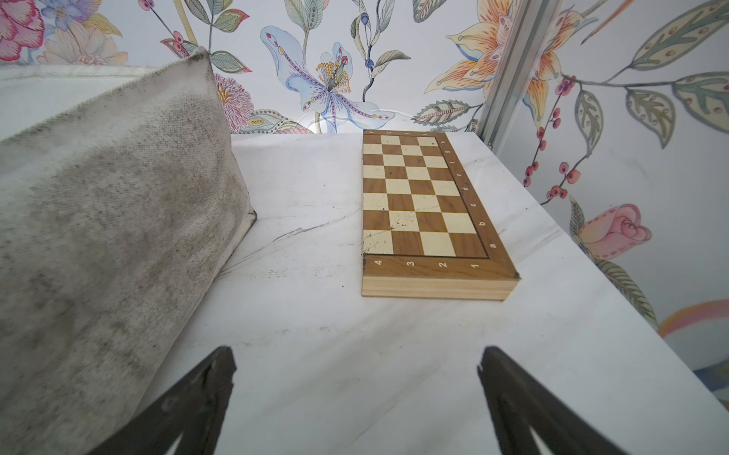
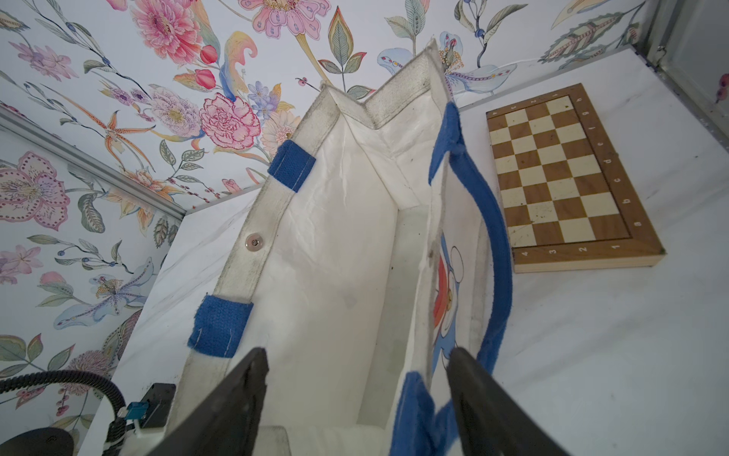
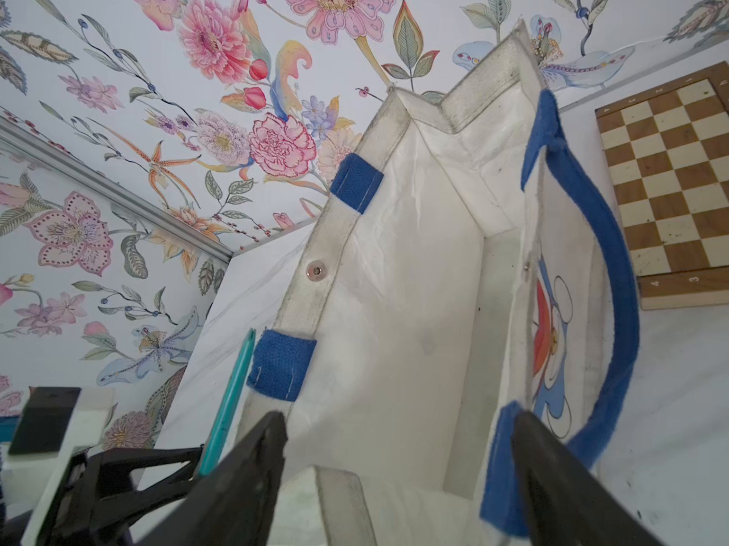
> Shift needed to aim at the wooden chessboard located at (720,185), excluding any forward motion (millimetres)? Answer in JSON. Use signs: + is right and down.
{"right_mm": 285, "down_mm": -11}
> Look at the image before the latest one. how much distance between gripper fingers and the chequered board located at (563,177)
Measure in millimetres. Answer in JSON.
{"answer_mm": 339}
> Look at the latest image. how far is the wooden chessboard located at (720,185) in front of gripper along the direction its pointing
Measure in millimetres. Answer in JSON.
{"answer_mm": 216}
